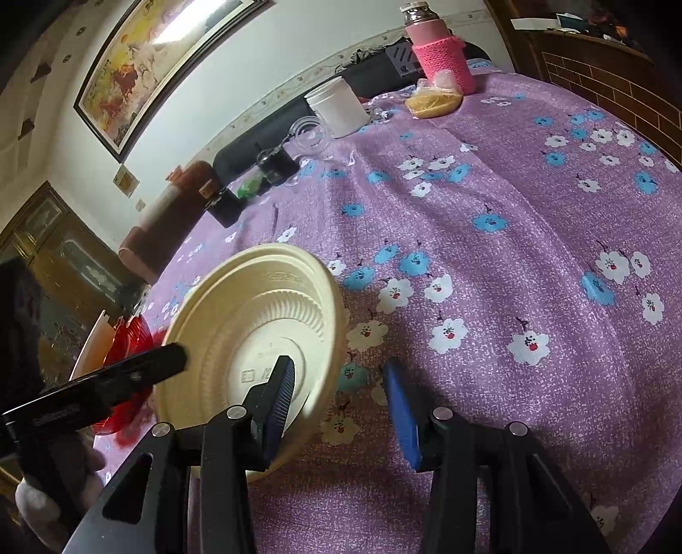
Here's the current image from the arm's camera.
I want to know how far point (521,281) is from the camera. Measure in inches. Just the number.
4.4
Please verify whether the lens is less than 2 inches from point (465,406).
No
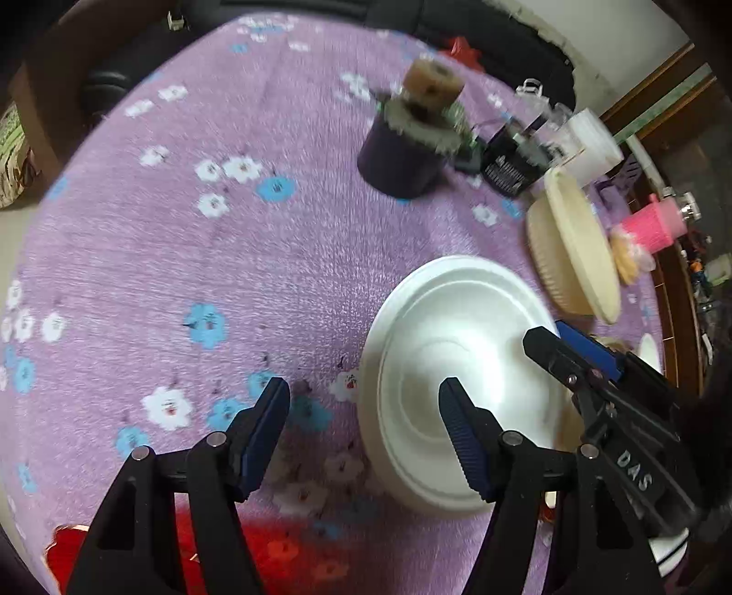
I want to know how far point (316,272) is from the camera. Measure in inches. Just the number.
6.0
Please verify whether the lens is less than 2 inches from point (531,338).
No
